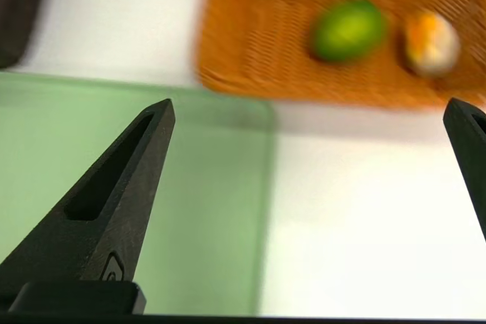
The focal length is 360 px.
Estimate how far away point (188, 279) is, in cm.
35.6
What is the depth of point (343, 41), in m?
0.377
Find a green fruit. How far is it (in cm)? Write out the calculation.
Pixel: (349, 30)
Opposite edges: (312, 46), (382, 15)
Apparent size = √((382 - 312)² + (46 - 15)²) = 77 px
Physical size ≈ 8.0 cm
Distance = focal length × physical size / apparent size = 360 × 8.0 / 77 = 37.4 cm
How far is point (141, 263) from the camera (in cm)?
36.1
